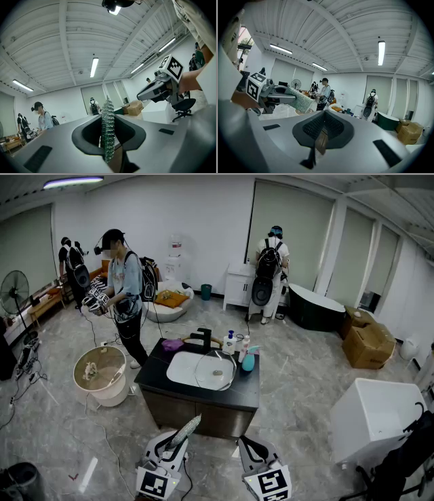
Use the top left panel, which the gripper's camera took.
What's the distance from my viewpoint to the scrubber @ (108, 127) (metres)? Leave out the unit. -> 0.081
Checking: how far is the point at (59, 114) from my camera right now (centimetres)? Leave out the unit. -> 198.5
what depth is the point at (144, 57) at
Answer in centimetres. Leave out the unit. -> 251.3
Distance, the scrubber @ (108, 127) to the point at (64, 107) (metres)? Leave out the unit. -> 3.381
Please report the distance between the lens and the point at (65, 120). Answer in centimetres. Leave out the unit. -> 199.2
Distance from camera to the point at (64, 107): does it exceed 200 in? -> Nope.
